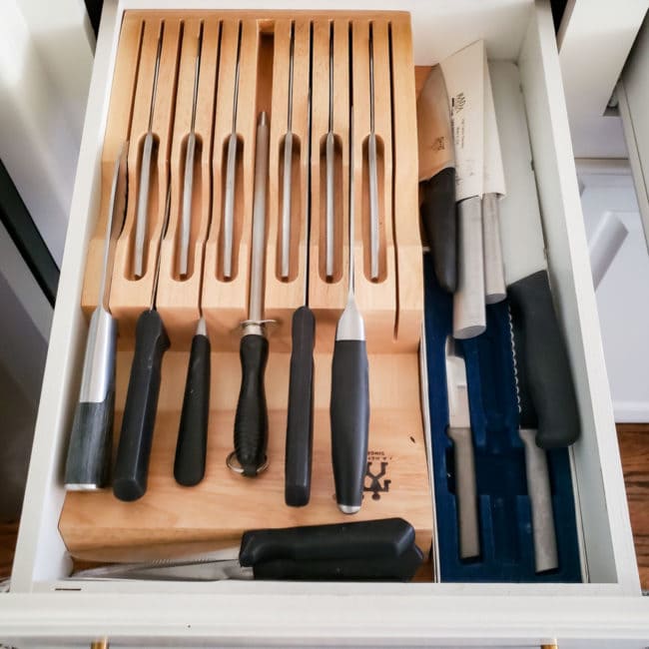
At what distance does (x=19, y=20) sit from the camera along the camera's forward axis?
68 centimetres

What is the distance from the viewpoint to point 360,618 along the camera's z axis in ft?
1.44

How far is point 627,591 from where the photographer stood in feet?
1.58

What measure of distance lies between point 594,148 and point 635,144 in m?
0.13

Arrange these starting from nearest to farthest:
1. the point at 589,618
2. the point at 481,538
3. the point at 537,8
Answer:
the point at 589,618 < the point at 481,538 < the point at 537,8

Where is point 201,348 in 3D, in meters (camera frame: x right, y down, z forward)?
(-0.10, 0.02, 0.58)

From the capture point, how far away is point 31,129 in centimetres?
71

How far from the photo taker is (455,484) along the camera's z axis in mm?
602

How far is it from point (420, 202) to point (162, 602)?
45cm

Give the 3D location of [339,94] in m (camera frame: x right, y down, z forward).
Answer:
(0.01, -0.22, 0.68)

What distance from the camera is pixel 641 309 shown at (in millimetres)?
1058

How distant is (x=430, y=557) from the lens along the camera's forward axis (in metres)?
0.58

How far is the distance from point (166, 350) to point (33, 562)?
0.20m

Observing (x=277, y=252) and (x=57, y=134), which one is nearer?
(x=277, y=252)

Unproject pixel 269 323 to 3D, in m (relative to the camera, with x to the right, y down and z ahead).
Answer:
(-0.05, 0.00, 0.59)

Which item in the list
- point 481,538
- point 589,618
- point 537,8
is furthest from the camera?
point 537,8

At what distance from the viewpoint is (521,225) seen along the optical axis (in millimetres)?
667

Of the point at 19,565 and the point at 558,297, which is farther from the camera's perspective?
the point at 558,297

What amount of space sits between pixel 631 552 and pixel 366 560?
0.61 feet

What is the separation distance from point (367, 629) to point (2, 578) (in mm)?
853

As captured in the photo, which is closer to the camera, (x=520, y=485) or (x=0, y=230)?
(x=520, y=485)

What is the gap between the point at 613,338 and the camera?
43.3 inches

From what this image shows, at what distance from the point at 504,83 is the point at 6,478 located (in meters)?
0.90
